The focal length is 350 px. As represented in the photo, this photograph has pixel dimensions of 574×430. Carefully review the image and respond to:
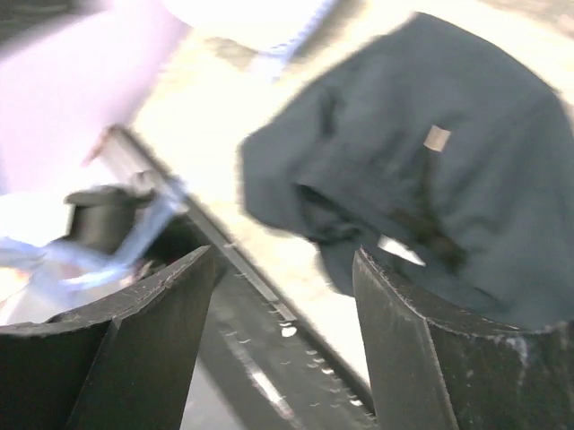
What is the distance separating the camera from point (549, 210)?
0.770 ft

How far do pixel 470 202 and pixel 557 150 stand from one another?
6.4cm

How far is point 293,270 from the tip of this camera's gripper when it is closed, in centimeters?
25.3

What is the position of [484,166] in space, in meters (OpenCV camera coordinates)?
(0.141, -0.035, 0.259)

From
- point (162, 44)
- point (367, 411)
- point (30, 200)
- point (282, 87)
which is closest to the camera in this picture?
point (367, 411)

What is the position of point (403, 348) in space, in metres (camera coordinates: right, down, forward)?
(0.024, 0.030, 0.077)

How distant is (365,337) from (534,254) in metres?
0.17

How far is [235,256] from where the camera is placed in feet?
1.46

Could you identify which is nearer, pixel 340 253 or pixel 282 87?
pixel 340 253

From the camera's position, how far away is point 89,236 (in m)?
0.36

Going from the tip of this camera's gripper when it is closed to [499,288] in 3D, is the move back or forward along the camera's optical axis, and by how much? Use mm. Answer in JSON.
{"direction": "forward", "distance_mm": 83}

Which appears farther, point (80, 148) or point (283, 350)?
point (80, 148)

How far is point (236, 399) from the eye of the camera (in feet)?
1.28

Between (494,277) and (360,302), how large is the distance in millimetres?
156

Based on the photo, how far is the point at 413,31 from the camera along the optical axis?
32.4cm

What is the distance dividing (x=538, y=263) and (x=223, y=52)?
1.642ft

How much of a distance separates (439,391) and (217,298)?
1.331 ft

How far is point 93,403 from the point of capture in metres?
0.07

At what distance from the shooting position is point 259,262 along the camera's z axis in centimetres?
42.4

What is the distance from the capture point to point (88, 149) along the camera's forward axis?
2.099 ft

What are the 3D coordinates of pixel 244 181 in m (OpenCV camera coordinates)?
(-0.057, -0.037, 0.407)

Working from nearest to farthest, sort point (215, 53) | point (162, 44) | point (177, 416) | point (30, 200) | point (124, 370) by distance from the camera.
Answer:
1. point (124, 370)
2. point (177, 416)
3. point (30, 200)
4. point (215, 53)
5. point (162, 44)

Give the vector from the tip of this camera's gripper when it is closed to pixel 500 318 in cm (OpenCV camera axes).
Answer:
(13.8, 5.0, 7.6)

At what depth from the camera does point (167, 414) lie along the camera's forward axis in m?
0.10

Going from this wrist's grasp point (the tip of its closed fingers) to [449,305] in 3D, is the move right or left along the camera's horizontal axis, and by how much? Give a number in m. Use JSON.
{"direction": "right", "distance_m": 0.044}

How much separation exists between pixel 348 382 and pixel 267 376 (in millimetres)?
91

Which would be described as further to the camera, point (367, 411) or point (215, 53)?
point (215, 53)
